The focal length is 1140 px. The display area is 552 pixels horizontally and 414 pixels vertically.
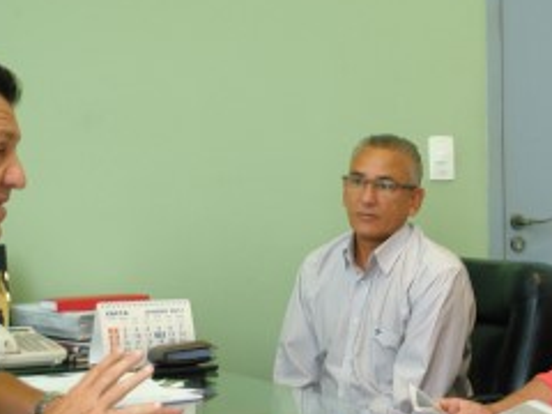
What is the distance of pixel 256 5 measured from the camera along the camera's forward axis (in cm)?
374

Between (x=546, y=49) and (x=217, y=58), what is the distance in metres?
1.19

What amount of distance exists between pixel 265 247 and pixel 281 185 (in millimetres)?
209

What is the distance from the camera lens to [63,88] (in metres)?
3.58

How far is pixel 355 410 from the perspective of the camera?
2.19 metres

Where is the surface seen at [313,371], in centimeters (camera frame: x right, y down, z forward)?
(11, 48, 334)

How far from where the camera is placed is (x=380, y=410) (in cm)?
239

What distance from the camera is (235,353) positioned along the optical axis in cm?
372

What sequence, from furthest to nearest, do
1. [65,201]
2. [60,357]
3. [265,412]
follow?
[65,201] > [60,357] > [265,412]

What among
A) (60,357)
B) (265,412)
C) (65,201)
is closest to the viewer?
(265,412)

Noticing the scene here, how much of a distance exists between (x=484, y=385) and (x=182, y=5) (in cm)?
153

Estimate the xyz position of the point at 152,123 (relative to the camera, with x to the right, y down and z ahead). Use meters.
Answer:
(-0.38, -0.26, 3.65)

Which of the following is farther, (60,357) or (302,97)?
(302,97)

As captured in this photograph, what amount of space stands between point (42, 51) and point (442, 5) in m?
1.33

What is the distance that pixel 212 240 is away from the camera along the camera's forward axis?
12.2ft

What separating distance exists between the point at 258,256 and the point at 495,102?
1.00m

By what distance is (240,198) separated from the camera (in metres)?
3.73

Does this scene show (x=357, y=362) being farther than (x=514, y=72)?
No

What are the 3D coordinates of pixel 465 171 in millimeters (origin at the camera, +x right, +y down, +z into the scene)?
(656, -125, 3933)

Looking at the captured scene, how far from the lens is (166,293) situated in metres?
3.66

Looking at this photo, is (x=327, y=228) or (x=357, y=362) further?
(x=327, y=228)

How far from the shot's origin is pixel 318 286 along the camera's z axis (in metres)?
3.30

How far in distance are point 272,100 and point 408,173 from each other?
0.71m
